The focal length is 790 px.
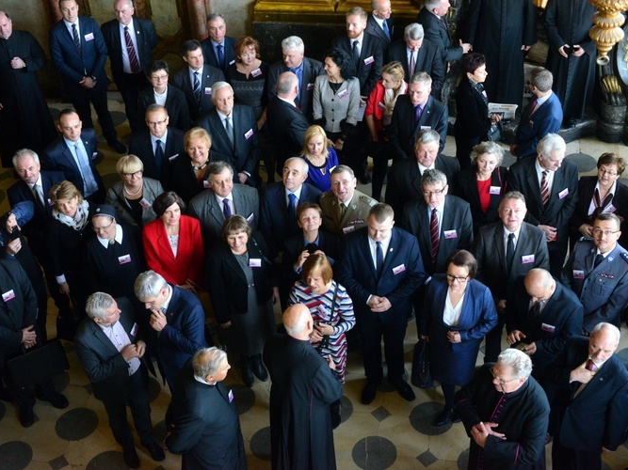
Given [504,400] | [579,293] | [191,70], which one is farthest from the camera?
[191,70]

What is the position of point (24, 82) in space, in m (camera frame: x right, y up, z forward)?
(-3.03, 1.60, 8.31)

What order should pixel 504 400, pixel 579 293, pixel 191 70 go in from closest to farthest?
pixel 504 400 < pixel 579 293 < pixel 191 70

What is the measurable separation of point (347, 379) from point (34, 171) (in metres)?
2.94

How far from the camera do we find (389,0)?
7885 millimetres

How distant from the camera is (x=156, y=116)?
653 cm

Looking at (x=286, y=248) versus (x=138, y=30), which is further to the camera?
(x=138, y=30)

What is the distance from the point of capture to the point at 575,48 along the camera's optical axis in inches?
323

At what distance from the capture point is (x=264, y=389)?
6.19m

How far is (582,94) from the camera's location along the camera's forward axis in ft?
28.3

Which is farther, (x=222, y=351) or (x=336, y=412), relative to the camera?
(x=336, y=412)

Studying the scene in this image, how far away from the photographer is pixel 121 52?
330 inches

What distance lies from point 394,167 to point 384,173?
1502 mm

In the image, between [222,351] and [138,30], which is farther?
[138,30]

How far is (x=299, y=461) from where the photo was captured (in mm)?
4900

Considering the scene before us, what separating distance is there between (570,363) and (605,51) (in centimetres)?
202

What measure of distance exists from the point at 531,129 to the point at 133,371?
3.85 meters

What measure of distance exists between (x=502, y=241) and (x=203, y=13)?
17.3ft

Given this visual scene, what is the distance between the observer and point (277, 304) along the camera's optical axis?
697 cm

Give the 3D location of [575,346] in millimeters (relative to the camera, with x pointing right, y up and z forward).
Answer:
(1575, -671, 4745)

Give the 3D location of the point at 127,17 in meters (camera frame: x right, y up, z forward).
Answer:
(-1.92, 2.25, 8.21)

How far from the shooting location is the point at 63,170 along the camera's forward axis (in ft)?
22.1

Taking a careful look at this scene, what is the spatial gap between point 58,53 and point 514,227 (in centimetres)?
531
